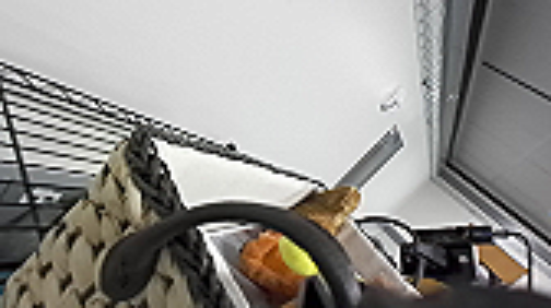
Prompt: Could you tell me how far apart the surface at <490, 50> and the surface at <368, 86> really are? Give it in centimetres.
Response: 86.3

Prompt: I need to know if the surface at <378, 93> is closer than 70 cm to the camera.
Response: No

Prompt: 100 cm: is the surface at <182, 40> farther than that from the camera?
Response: No

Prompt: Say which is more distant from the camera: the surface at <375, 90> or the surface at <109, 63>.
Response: surface at <375, 90>

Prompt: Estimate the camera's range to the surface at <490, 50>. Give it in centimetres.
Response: 147.0

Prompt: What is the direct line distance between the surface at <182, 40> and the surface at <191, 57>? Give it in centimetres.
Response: 4.1

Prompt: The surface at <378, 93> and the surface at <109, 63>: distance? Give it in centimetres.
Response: 99.8

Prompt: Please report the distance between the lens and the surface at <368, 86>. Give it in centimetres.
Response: 111.0

